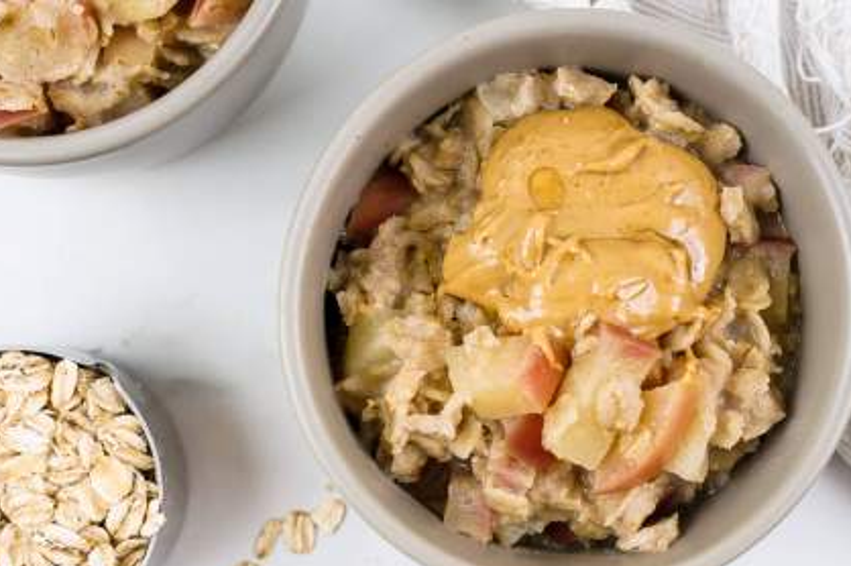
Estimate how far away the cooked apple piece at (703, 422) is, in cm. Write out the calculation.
Edge pixels: (721, 357), (686, 481)
Physical size ≈ 2.7 cm
Apparent size = √((721 - 686)² + (481 - 357)²) = 129 px
Focal length ≈ 2010 px
Depth = focal length · physical size / apparent size = 2010 · 2.7 / 129 = 42.1 cm
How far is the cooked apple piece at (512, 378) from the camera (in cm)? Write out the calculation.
Edge pixels: (448, 372), (563, 372)
Physical size ≈ 2.4 cm
Apparent size = 563 - 448 = 115 px
Depth = focal length · physical size / apparent size = 2010 · 2.4 / 115 = 41.9 cm
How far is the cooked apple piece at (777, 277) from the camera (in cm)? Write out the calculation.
Edge pixels: (773, 238), (779, 327)
Physical size ≈ 2.0 cm
Apparent size = √((779 - 773)² + (327 - 238)²) = 89 px
Depth = focal length · physical size / apparent size = 2010 · 2.0 / 89 = 45.2 cm
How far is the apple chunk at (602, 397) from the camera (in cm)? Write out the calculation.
Edge pixels: (630, 335), (571, 463)
Physical size ≈ 3.0 cm
Apparent size = √((630 - 571)² + (463 - 335)²) = 141 px
Depth = focal length · physical size / apparent size = 2010 · 3.0 / 141 = 42.8 cm
